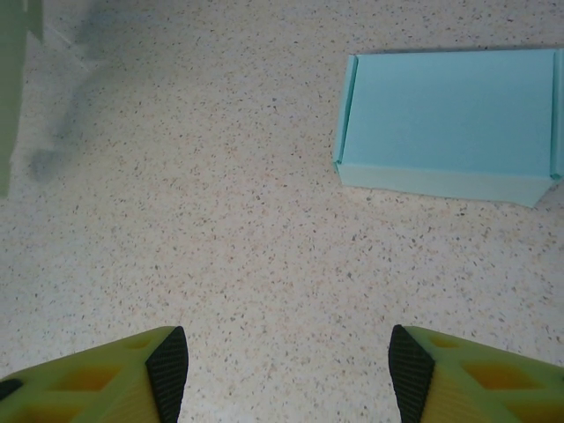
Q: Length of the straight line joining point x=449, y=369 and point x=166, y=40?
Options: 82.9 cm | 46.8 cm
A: 46.8 cm
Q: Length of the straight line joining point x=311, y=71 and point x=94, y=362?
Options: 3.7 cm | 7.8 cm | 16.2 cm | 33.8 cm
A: 33.8 cm
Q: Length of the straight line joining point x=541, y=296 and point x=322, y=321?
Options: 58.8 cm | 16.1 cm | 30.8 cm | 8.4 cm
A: 16.1 cm
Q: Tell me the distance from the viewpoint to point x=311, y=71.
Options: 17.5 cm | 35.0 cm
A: 35.0 cm
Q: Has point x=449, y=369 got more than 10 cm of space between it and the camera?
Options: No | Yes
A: No
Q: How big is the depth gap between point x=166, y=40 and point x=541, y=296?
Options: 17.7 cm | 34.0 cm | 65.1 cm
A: 17.7 cm
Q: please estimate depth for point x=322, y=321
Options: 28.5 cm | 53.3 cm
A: 28.5 cm
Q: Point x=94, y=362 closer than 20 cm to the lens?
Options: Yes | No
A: Yes
